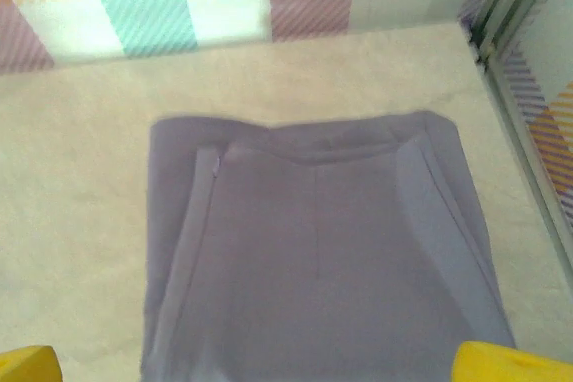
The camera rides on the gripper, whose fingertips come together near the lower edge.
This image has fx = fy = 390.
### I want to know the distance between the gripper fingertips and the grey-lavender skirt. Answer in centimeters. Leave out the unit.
17.9

